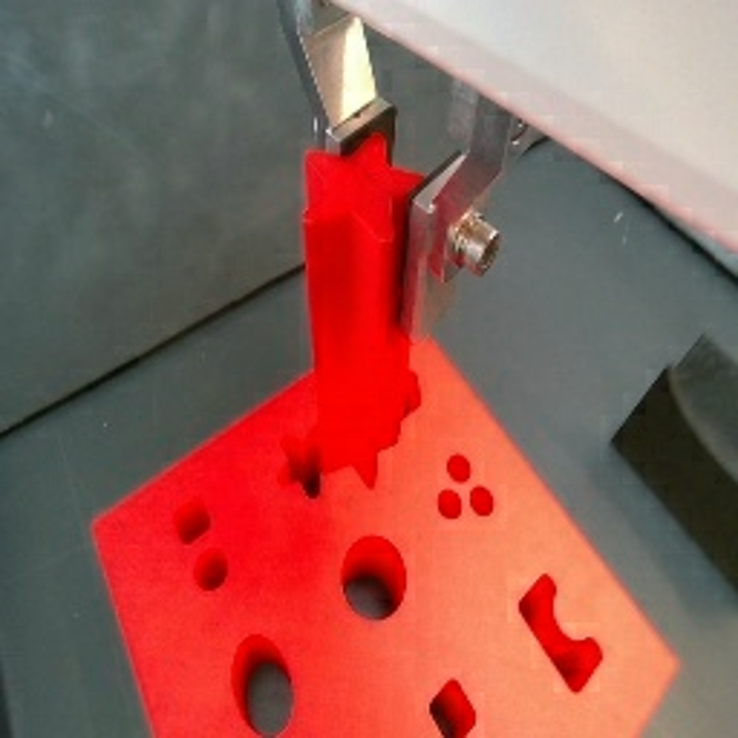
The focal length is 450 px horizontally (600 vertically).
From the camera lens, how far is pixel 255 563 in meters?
0.246

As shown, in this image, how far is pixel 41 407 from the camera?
33.1cm

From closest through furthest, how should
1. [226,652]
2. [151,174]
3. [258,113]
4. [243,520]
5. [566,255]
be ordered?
1. [226,652]
2. [243,520]
3. [151,174]
4. [258,113]
5. [566,255]

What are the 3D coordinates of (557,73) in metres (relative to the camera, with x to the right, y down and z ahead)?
(0.030, -0.034, 0.067)

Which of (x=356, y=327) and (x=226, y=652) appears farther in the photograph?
(x=226, y=652)

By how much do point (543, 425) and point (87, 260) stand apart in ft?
1.197

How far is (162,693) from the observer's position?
215mm

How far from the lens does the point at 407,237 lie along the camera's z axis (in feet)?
0.393

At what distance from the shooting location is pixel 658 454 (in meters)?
0.327

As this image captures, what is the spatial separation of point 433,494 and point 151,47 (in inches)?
12.62

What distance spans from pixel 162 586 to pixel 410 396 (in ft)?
0.579

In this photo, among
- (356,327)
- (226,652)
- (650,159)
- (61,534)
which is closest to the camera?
(650,159)

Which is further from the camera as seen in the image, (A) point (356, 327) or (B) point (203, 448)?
(B) point (203, 448)

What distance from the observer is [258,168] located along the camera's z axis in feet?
1.271

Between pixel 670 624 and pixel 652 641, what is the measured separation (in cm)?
7.5

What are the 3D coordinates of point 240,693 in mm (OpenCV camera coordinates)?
(-63, 128, 238)

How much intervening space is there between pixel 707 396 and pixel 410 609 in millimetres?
303

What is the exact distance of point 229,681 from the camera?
0.220 metres

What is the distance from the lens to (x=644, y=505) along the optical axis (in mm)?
336

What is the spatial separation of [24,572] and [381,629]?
0.753 feet

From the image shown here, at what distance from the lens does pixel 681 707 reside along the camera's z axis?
274 millimetres

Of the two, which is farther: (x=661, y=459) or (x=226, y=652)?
(x=661, y=459)

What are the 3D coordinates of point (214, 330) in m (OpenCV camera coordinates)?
(-0.124, -0.027, 0.385)
